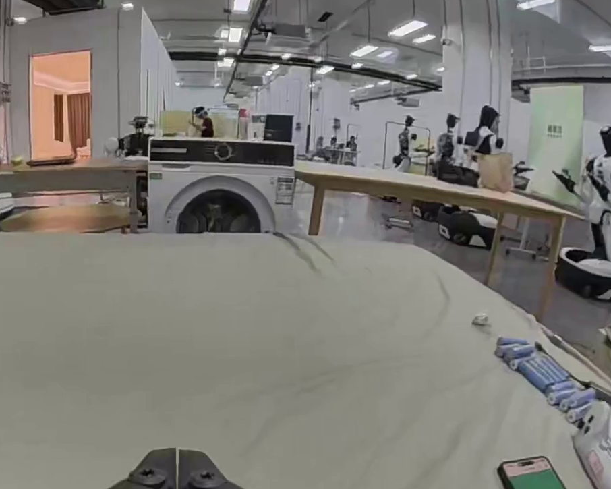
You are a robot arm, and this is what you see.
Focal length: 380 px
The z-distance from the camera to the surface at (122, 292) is 62.4 centimeters.
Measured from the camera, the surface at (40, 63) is 503.9 centimeters away.
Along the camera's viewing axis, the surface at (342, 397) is 43.8 centimeters out.
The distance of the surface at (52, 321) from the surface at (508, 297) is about 293.1 centimeters.
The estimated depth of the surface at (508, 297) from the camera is 267.7 centimeters.
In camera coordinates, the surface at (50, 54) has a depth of 486.5 centimeters.
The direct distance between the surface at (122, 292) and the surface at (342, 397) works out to 42.9 centimeters.
